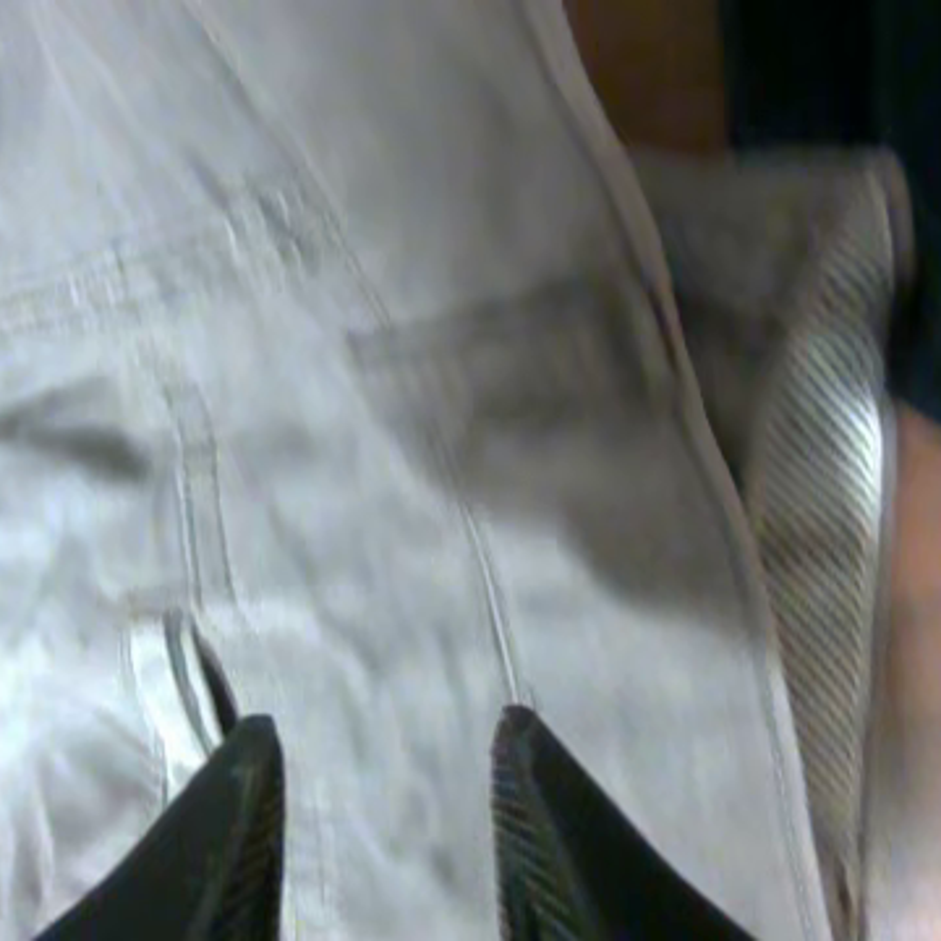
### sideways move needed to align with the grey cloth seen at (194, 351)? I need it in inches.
1.6 to the left

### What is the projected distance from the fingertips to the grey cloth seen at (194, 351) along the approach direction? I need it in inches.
3.9

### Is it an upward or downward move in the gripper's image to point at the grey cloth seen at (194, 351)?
up

